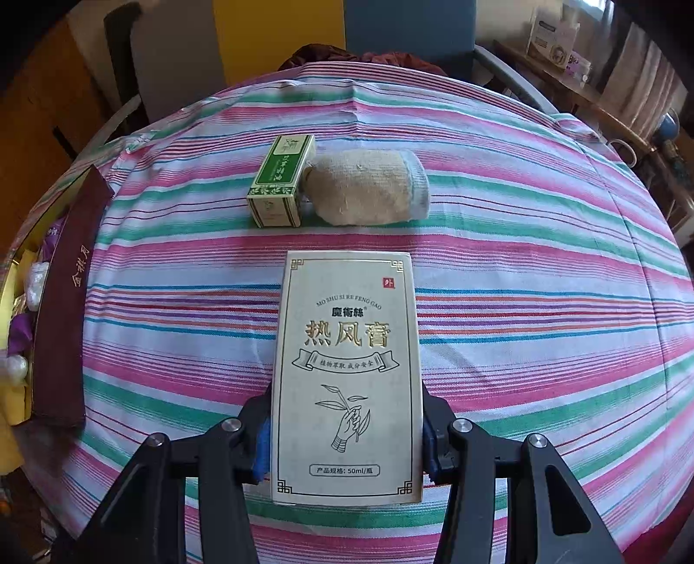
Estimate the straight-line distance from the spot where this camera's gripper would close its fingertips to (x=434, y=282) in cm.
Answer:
7.5

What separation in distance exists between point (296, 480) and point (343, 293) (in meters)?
0.070

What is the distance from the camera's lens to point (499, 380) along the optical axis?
12.8 centimetres

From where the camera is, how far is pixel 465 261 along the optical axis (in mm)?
158

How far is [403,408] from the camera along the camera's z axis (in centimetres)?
8.2

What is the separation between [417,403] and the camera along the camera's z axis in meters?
0.083

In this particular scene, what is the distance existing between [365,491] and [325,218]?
14.0 centimetres

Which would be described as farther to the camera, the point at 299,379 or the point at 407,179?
the point at 407,179

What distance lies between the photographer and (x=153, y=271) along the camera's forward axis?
165mm

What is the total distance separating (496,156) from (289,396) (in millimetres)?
262

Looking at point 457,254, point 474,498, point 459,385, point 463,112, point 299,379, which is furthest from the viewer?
point 463,112

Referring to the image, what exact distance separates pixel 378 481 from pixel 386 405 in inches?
1.06

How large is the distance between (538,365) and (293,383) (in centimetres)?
14.3

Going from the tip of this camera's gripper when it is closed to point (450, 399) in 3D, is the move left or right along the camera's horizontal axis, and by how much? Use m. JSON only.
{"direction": "right", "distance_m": 0.054}

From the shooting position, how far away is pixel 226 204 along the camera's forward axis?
18.4cm

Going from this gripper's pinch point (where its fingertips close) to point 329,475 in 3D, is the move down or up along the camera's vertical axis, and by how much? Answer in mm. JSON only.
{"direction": "down", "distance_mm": 21}

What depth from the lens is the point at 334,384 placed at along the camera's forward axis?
8.6cm

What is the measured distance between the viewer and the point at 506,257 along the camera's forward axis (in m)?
0.158

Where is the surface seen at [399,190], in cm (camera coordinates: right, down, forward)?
(3.1, -6.4, 13.9)

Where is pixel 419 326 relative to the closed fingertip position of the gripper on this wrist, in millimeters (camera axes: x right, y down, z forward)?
(40, -24, 14)

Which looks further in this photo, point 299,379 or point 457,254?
point 457,254

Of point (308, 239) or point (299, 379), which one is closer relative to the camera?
point (299, 379)

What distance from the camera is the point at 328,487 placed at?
7.5cm

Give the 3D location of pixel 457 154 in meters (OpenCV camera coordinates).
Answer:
(0.100, -0.133, 0.197)

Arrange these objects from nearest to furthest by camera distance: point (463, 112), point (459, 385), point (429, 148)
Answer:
point (459, 385), point (429, 148), point (463, 112)

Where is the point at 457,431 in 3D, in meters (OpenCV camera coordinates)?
(0.036, 0.041, 0.074)

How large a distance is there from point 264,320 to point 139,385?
0.101 metres
